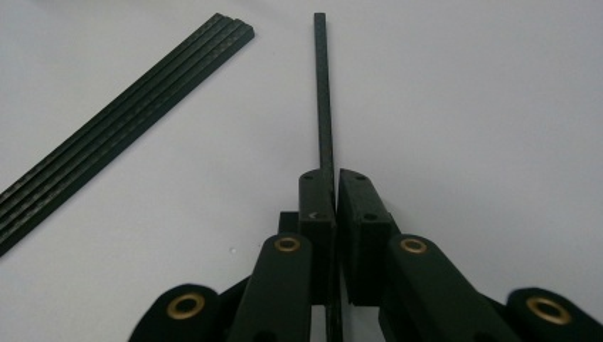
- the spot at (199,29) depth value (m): 0.163
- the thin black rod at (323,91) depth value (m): 0.142
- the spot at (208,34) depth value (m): 0.160
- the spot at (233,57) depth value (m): 0.159
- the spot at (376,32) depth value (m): 0.161
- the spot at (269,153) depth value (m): 0.131
